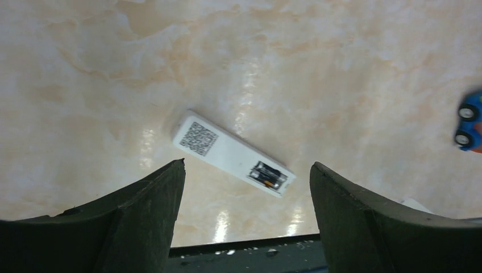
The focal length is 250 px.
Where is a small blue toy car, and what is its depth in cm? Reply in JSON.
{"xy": [467, 137], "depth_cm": 39.0}
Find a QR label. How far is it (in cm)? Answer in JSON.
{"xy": [199, 139], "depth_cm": 23.2}
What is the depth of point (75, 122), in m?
0.210
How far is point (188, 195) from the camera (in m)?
0.274
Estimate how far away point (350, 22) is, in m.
0.266
